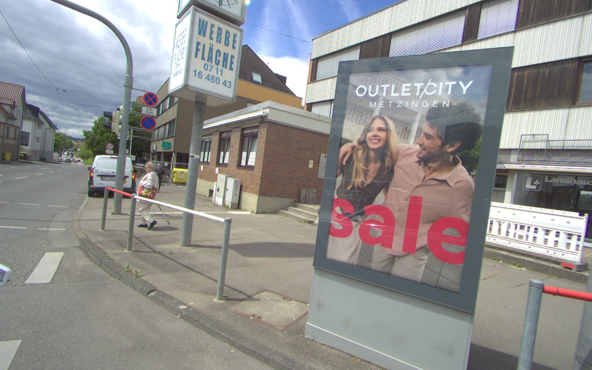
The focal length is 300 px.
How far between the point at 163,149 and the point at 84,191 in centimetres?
1722

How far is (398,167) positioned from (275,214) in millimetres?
9658

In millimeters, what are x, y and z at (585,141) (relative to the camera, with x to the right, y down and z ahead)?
(9437, -1640, 9942)

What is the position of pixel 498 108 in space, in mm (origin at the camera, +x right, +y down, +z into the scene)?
(1488, -604, 2248)

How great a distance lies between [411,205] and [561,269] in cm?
579

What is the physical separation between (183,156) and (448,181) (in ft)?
117

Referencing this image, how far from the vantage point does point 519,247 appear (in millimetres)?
6913

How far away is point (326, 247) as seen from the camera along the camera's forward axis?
6895 mm

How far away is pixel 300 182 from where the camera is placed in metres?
12.8

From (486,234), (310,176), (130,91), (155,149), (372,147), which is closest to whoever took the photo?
(486,234)

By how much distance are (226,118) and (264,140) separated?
5158 millimetres

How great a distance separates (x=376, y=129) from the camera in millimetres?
2729

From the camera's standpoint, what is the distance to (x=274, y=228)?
892 centimetres

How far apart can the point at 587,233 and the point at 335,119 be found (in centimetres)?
654

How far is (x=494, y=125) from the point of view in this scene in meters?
2.26

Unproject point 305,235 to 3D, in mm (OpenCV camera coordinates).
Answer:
(212, 1091, 8250)

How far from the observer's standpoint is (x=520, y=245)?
22.8ft

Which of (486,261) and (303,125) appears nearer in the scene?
(486,261)

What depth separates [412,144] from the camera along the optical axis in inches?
102

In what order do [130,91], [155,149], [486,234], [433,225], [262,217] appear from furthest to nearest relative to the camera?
[155,149]
[262,217]
[130,91]
[433,225]
[486,234]

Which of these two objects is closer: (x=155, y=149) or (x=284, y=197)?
(x=284, y=197)

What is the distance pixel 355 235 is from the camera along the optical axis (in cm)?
279

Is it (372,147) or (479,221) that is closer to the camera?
(479,221)
